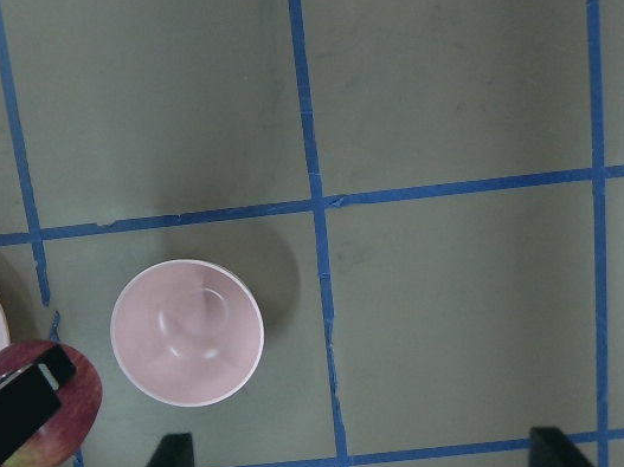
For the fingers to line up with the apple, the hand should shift 169 mm to the left.
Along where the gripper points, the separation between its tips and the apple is 164 mm.
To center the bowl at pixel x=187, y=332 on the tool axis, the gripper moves 129 mm to the left and 53 mm down.
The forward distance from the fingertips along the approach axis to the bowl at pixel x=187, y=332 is 318 mm.
